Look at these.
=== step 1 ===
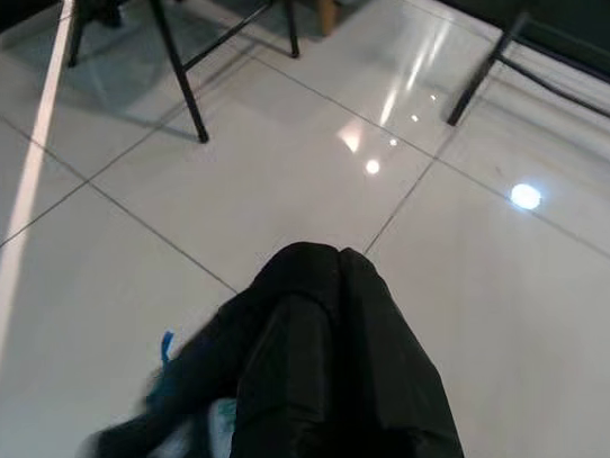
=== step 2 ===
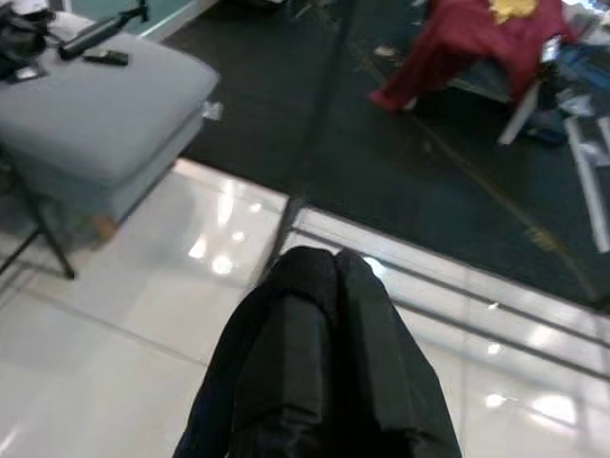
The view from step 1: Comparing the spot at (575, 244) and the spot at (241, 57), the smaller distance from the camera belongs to the spot at (575, 244).
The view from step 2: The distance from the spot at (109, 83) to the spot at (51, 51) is 17.0 centimeters.
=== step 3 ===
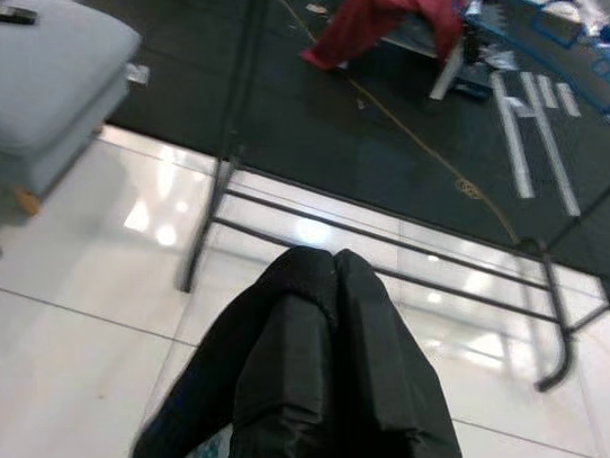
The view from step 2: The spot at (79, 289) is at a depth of 103.5 centimeters.
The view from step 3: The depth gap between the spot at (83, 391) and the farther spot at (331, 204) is 48.4 centimeters.
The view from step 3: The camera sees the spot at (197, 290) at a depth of 107.8 centimeters.
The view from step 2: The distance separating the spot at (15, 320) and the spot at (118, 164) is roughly 41.1 centimeters.
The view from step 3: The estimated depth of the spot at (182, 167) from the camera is 129.0 centimeters.
